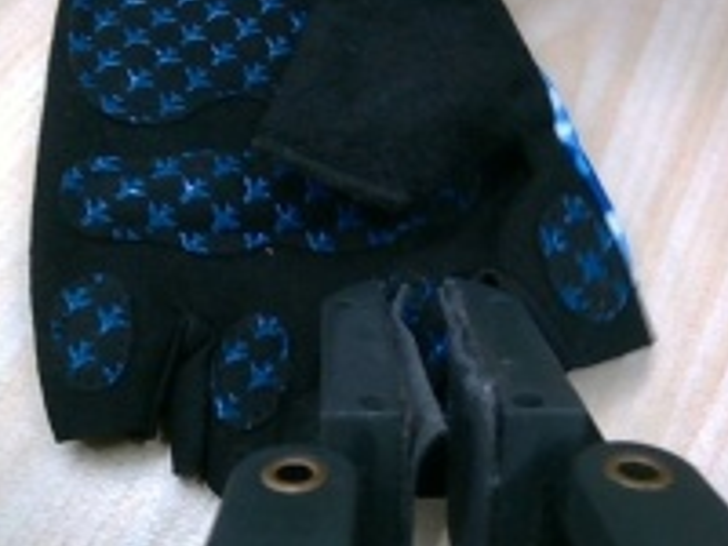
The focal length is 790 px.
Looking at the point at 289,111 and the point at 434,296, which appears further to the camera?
the point at 289,111

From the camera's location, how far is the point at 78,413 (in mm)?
109

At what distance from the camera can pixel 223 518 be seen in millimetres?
62

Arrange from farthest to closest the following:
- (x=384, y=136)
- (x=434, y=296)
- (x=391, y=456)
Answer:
(x=384, y=136)
(x=434, y=296)
(x=391, y=456)

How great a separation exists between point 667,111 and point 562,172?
0.038m

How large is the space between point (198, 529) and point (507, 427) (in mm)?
55

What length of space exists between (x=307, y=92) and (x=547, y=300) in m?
0.048

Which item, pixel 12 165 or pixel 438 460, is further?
pixel 12 165

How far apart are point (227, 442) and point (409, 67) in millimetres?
63

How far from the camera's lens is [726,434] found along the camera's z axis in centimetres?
11.3

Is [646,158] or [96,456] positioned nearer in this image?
[96,456]

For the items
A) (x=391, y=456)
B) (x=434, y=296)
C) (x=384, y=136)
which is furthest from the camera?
(x=384, y=136)

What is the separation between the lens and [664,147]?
0.452 feet

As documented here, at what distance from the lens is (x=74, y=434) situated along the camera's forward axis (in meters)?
0.108

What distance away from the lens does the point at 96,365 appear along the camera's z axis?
0.110 meters

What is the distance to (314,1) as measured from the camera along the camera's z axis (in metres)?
0.135

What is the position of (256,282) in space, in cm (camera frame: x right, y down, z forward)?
(-1.6, 0.1, 11.7)

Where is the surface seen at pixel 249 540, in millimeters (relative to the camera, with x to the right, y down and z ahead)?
(-9, 20, 60)

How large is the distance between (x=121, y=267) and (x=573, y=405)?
2.81 inches

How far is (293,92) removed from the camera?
122 millimetres

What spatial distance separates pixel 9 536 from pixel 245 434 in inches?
1.40

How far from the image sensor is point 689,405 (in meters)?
0.115

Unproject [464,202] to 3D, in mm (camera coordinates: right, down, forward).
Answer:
(15, -11, 119)
